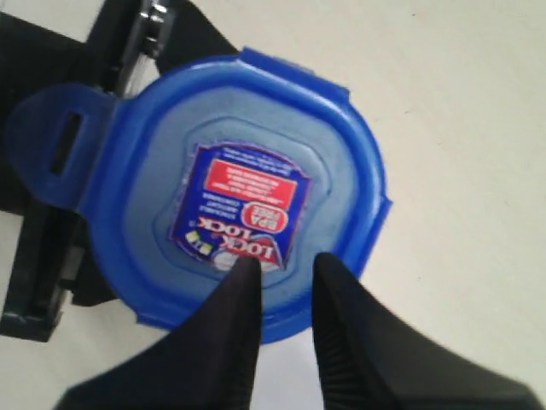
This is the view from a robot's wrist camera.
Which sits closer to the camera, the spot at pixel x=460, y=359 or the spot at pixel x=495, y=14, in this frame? The spot at pixel x=460, y=359
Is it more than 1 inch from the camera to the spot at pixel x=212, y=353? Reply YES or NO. YES
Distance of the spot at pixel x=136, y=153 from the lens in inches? 5.1 inches
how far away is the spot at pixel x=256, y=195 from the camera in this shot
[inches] 5.2 inches
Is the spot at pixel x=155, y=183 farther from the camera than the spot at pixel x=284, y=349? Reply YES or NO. NO
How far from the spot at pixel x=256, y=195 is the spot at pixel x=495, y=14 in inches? 12.3 inches
